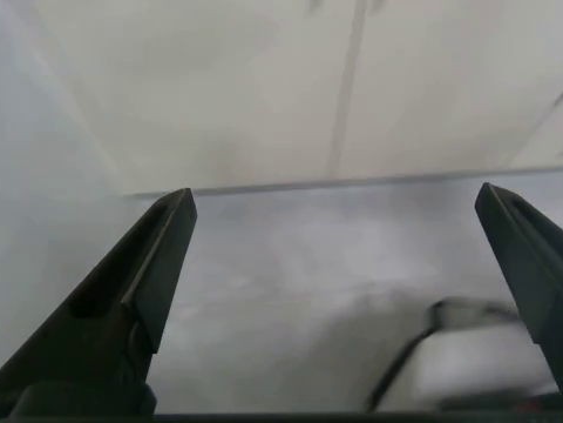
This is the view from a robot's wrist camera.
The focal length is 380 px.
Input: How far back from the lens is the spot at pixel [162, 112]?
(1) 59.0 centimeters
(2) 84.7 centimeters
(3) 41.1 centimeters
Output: 1
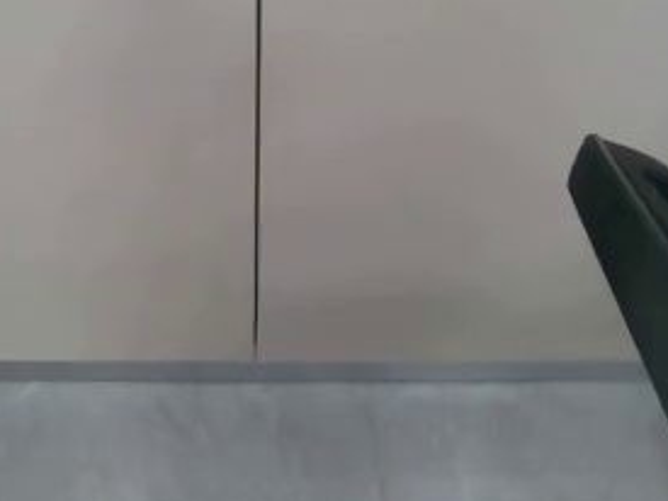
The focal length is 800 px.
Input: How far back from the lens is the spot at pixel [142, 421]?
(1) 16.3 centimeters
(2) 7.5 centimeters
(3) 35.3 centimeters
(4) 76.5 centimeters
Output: 4
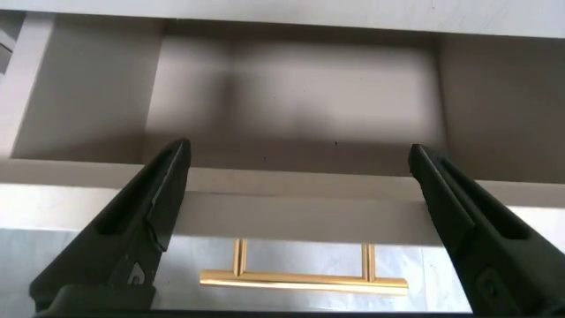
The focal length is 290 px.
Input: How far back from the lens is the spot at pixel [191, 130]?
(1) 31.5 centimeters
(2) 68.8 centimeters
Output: 1
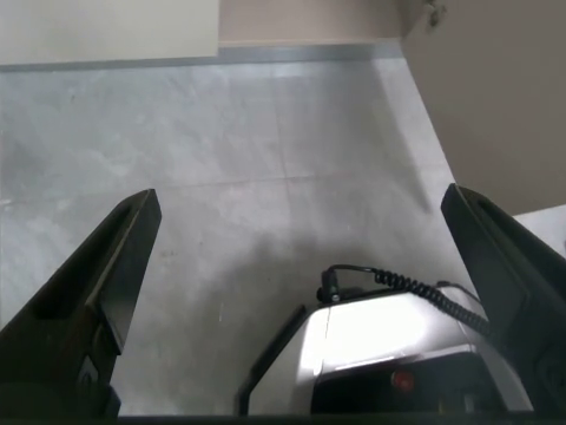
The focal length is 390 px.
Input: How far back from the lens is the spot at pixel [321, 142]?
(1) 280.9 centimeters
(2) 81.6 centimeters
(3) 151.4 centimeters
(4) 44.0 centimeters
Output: 2
